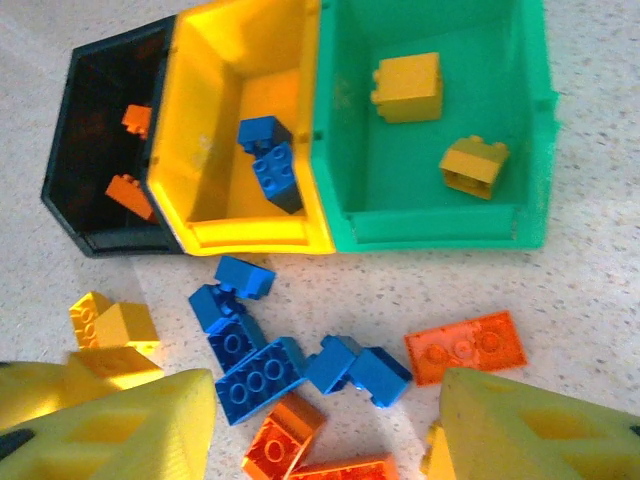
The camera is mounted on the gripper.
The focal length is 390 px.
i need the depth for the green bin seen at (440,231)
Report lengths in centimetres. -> 22.5 centimetres
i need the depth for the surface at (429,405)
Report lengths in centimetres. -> 24.1 centimetres
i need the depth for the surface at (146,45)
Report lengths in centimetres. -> 32.1 centimetres
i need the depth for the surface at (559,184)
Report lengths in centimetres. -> 23.9 centimetres
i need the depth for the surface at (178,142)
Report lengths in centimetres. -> 28.3 centimetres
